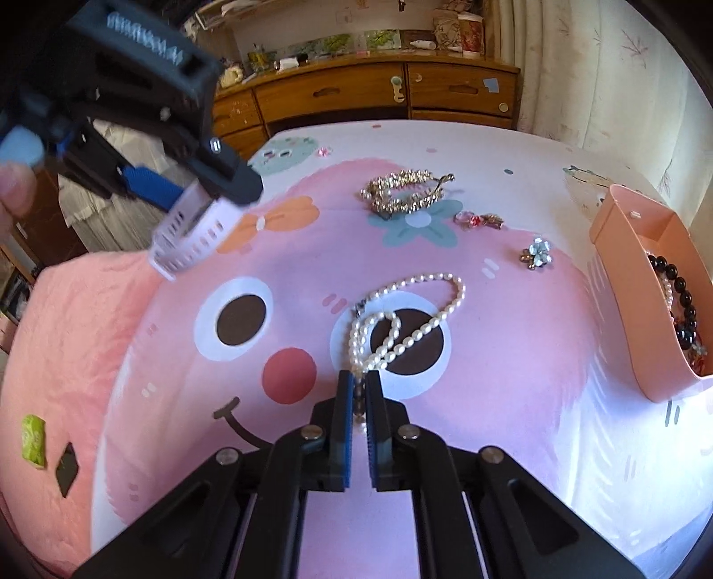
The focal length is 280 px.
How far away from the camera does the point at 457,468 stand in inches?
2.59

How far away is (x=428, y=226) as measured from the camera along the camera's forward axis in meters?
0.197

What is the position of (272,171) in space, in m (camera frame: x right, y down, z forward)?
(-0.103, -0.164, 0.289)

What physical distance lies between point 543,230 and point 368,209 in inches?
5.92

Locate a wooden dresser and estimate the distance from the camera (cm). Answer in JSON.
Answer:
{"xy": [401, 93], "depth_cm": 62.0}

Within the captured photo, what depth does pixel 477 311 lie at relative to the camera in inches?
6.00

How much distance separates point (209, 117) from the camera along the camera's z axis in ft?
0.222

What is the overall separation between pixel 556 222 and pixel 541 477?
200 mm

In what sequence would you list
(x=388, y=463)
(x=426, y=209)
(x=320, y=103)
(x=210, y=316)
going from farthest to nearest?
1. (x=320, y=103)
2. (x=426, y=209)
3. (x=210, y=316)
4. (x=388, y=463)

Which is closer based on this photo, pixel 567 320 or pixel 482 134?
pixel 567 320

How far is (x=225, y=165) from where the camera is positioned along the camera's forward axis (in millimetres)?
89

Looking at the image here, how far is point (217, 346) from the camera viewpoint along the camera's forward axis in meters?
0.167

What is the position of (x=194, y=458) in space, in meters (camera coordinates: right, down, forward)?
(-0.100, 0.093, 0.126)

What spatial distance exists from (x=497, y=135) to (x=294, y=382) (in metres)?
0.383

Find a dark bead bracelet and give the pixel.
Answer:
(677,293)

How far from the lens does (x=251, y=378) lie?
0.151 m

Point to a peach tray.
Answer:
(632,285)

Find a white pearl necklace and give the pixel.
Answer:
[409,341]

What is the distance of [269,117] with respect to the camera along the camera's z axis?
28.85 inches

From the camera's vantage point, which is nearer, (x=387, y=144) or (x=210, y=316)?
(x=210, y=316)

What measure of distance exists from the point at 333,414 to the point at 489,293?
122 millimetres
